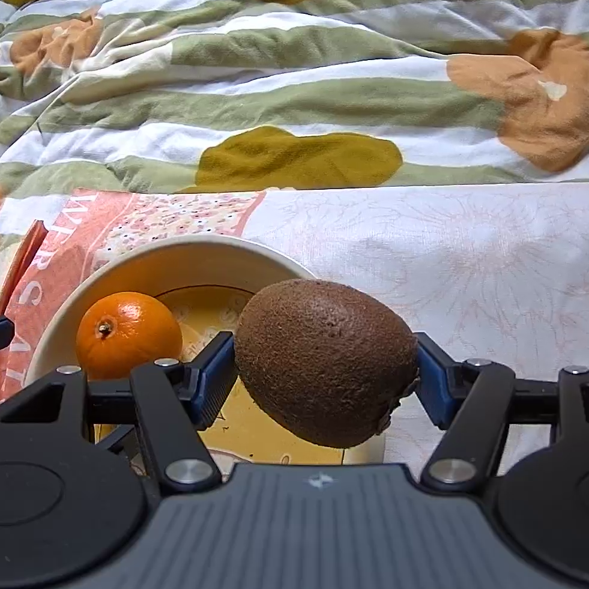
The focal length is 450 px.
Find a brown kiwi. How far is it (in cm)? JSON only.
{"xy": [323, 358], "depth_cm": 11.0}
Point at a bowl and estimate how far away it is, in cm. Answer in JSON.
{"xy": [203, 276], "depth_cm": 24.2}
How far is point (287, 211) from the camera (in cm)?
28.9
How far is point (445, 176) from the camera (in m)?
0.47
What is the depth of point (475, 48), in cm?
57.1
